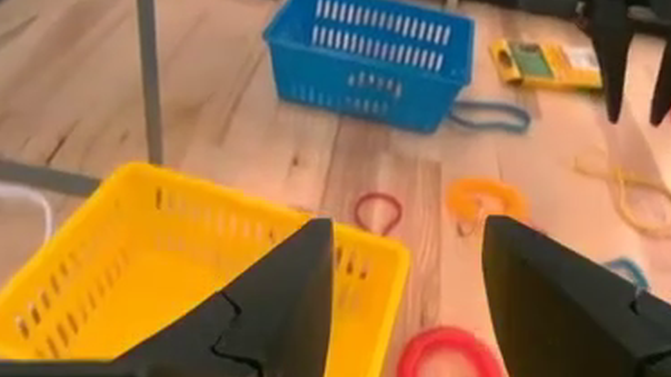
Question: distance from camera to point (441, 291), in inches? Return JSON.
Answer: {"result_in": 13.4}

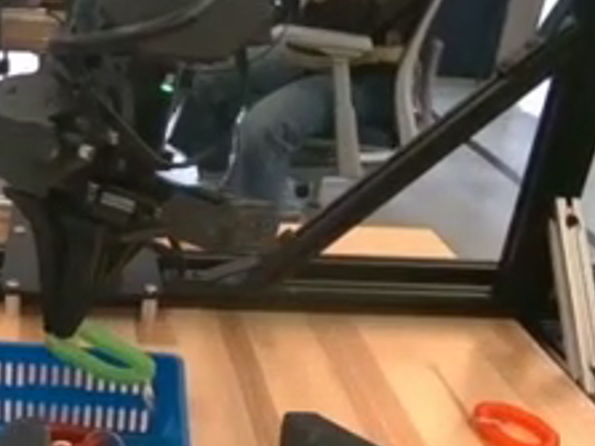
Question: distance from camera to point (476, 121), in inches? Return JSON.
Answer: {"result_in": 27.3}

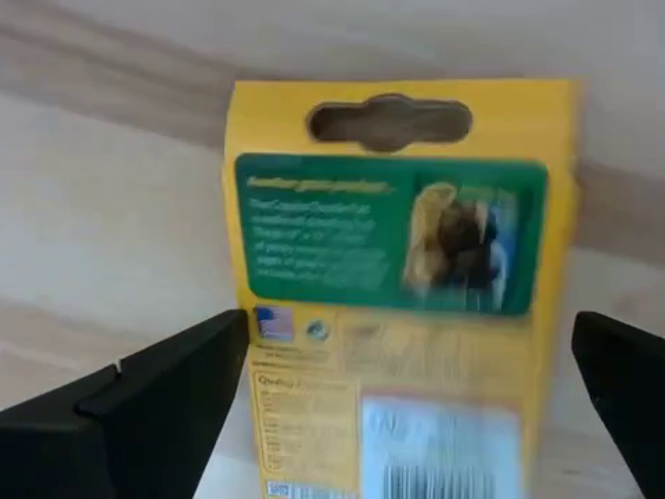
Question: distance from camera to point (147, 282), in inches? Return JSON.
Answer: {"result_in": 4.8}

